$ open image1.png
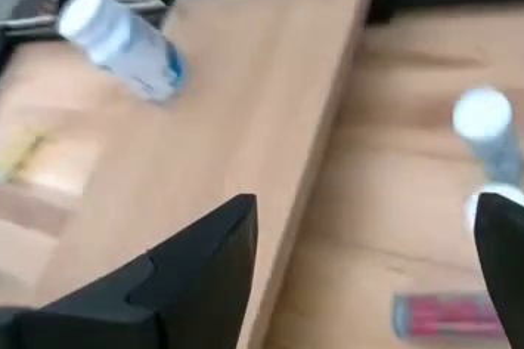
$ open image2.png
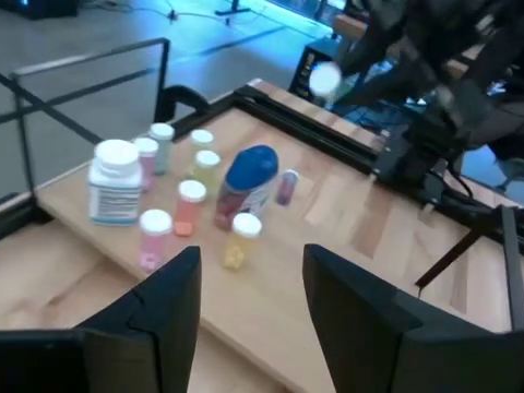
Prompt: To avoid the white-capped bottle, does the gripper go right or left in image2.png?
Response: right

